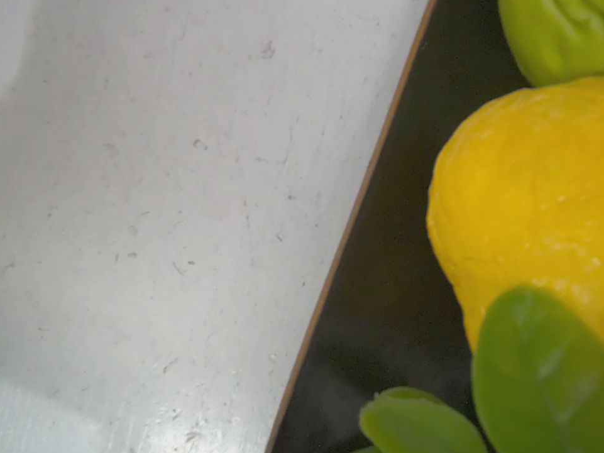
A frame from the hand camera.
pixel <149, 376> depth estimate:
13.5 cm
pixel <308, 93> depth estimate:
14.8 cm
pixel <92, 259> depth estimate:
14.1 cm
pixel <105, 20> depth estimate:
15.3 cm
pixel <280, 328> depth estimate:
13.6 cm
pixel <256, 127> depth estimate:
14.6 cm
